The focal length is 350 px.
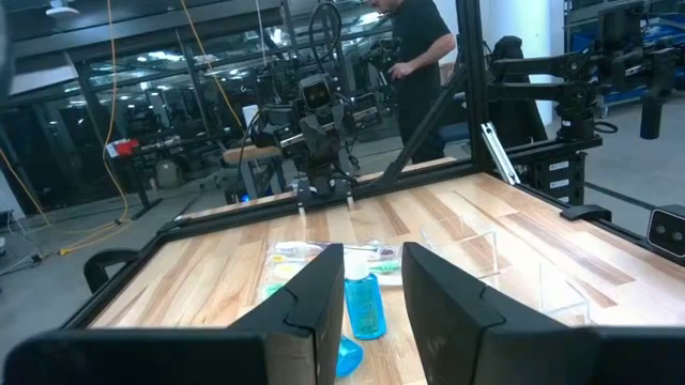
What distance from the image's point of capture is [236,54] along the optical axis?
4443 mm

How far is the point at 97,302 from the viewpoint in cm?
52.3

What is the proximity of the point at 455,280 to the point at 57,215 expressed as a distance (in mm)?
5947

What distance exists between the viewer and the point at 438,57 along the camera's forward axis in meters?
2.049

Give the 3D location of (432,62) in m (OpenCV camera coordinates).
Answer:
(0.531, -0.803, 2.081)

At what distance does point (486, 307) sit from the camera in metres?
0.065

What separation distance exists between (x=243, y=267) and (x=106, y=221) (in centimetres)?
429.9

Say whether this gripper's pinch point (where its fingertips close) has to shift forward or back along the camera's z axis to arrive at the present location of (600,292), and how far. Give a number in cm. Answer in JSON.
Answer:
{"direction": "forward", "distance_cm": 23.8}

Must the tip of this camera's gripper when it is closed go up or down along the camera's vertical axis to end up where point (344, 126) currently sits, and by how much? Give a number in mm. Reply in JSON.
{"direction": "up", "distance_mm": 135}

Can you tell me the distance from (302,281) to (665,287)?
420mm

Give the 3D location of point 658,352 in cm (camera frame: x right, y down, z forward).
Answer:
(3.2, 1.6, 3.6)

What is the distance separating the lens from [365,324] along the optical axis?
34.5 centimetres

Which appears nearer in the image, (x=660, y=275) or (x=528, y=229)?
(x=660, y=275)

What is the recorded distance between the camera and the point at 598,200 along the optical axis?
7.621 feet

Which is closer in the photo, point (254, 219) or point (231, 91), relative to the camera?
point (254, 219)

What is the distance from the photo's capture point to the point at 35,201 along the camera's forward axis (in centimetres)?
444.8

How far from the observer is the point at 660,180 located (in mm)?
2331

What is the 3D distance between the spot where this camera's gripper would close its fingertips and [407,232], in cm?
46.4

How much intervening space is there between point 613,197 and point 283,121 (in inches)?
100.59

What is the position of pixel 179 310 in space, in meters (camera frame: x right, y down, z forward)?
(-0.229, 0.159, 0.478)

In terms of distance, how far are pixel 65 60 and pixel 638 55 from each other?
548.8cm

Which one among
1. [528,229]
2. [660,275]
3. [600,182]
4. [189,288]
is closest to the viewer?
[660,275]

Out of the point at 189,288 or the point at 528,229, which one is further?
the point at 189,288

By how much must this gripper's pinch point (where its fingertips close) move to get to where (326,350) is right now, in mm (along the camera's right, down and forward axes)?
(-14, 12, -41)

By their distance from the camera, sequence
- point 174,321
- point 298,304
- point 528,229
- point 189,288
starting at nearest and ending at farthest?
point 298,304 < point 174,321 < point 528,229 < point 189,288

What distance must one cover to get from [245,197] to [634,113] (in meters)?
4.353

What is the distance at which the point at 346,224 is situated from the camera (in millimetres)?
648
